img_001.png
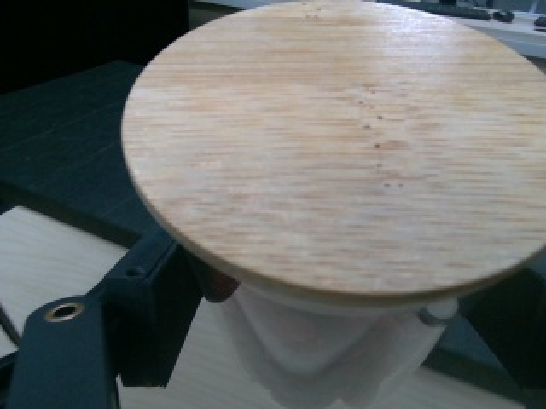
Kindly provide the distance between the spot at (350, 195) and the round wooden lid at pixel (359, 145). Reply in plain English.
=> The straight-line distance between the spot at (350, 195) and the round wooden lid at pixel (359, 145) is 1.2 cm.
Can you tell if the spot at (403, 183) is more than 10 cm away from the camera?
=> no
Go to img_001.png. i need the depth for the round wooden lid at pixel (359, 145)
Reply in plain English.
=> The round wooden lid at pixel (359, 145) appears at a camera distance of 6.8 cm.
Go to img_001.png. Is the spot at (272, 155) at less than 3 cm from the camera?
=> no
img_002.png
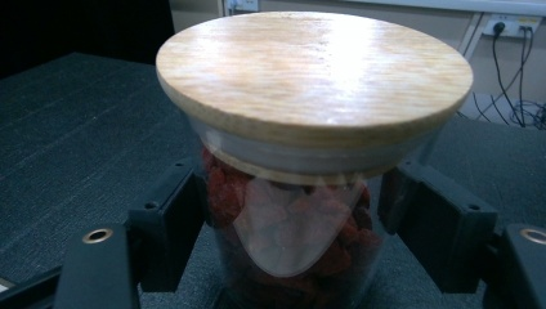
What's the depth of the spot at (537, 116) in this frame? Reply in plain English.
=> Looking through the camera, the spot at (537, 116) is about 125.1 cm away.
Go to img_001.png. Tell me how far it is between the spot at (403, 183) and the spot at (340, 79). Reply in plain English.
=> The actual distance between the spot at (403, 183) and the spot at (340, 79) is close to 2.9 cm.
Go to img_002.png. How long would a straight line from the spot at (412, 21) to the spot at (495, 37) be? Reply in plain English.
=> The vector from the spot at (412, 21) to the spot at (495, 37) has a length of 35.3 cm.
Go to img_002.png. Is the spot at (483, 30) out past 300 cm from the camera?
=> no
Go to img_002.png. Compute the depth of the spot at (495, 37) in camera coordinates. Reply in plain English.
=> From the lens, the spot at (495, 37) is about 121.5 cm away.
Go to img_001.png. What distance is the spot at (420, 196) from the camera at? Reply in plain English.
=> The depth of the spot at (420, 196) is 6.2 cm.
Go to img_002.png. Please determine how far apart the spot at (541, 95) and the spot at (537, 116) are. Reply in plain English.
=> The direct distance between the spot at (541, 95) and the spot at (537, 116) works out to 11.4 cm.
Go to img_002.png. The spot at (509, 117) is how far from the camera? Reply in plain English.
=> Along the camera's viewing axis, the spot at (509, 117) is 132.4 cm out.
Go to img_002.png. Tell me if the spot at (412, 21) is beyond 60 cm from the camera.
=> yes
